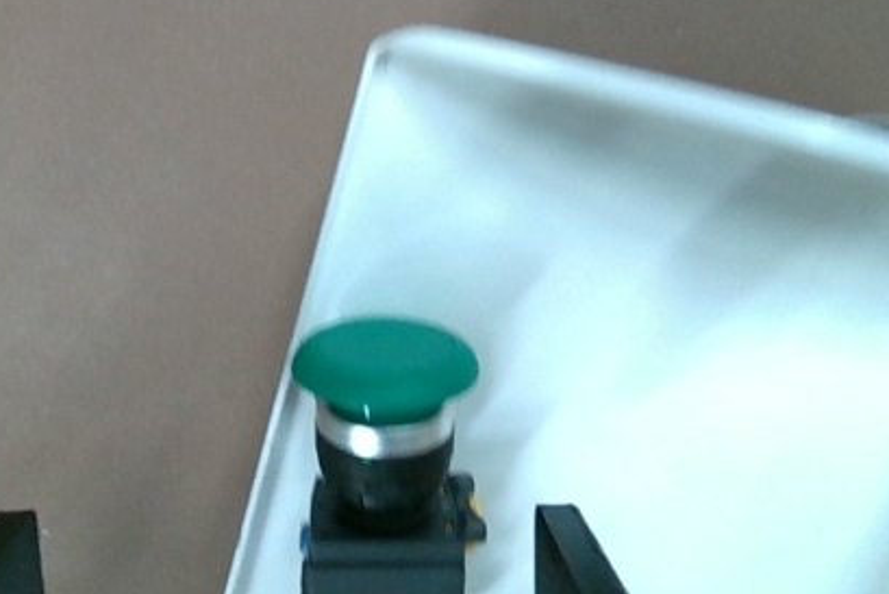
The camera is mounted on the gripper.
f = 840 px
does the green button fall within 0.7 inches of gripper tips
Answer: no
